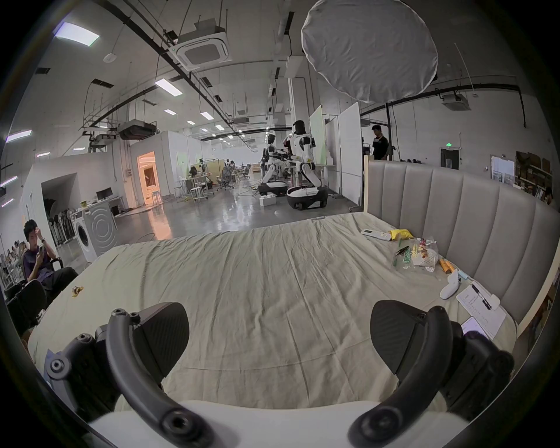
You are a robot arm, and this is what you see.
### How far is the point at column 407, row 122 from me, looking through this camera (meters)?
4.72 m

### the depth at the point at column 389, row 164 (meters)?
0.73 m

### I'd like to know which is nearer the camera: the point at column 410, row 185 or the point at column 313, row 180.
the point at column 410, row 185

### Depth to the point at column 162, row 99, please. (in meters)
4.20 m

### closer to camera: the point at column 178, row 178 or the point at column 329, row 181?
the point at column 329, row 181

